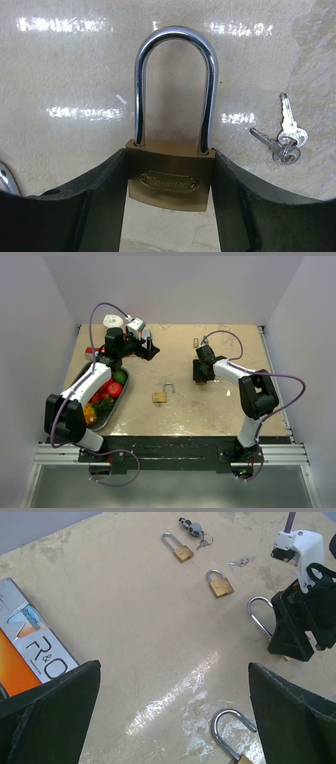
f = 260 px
<question>Along the gripper's pointing direction, how far is the fingertip plane from the grey carton at pixel (30, 631)?</question>
<answer>5.4 in</answer>
<question>how much do we shift the wrist sideways to center the fingers on the grey carton at pixel (30, 631)</question>
<answer>left 7.8 in</answer>
